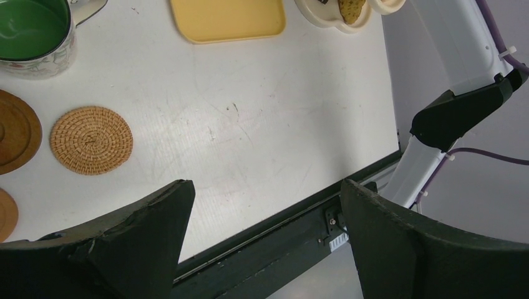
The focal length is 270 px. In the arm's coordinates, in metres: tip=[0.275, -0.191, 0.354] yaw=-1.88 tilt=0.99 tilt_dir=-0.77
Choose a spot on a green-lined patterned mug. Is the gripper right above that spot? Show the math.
Green-lined patterned mug: at (39, 22)
Going straight down, the gripper lands at: (149, 159)
Error right in the picture ≈ -0.133 m
Error up in the picture ≈ 0.182 m
Picture right, in the arm's axes = (cos(yaw), sin(yaw)) = (cos(-1.88), sin(-1.88)) = (-0.304, -0.953)
Picture up, in the arm's axes = (-sin(yaw), cos(yaw)) = (0.953, -0.304)
Move = error right × picture right + error up × picture up = -0.133 × (-0.304, -0.953) + 0.182 × (0.953, -0.304) = (0.214, 0.071) m
Target = tip + move = (0.275, -0.191) + (0.214, 0.071) = (0.489, -0.120) m
Length of the move = √(0.214² + 0.071²) = 0.225 m
Lined up (within 0.02 m)? 0.225 ≥ 0.02, so no
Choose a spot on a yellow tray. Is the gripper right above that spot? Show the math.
Yellow tray: at (214, 21)
Going straight down, the gripper lands at: (149, 159)
Error right in the picture ≈ 0.104 m
Error up in the picture ≈ 0.239 m
Picture right, in the arm's axes = (cos(yaw), sin(yaw)) = (cos(-1.88), sin(-1.88)) = (-0.304, -0.953)
Picture up, in the arm's axes = (-sin(yaw), cos(yaw)) = (0.953, -0.304)
Move = error right × picture right + error up × picture up = 0.104 × (-0.304, -0.953) + 0.239 × (0.953, -0.304) = (0.196, -0.172) m
Target = tip + move = (0.275, -0.191) + (0.196, -0.172) = (0.471, -0.363) m
Length of the move = √(0.196² + (-0.172)²) = 0.261 m
Lined up (within 0.02 m)? 0.261 ≥ 0.02, so no
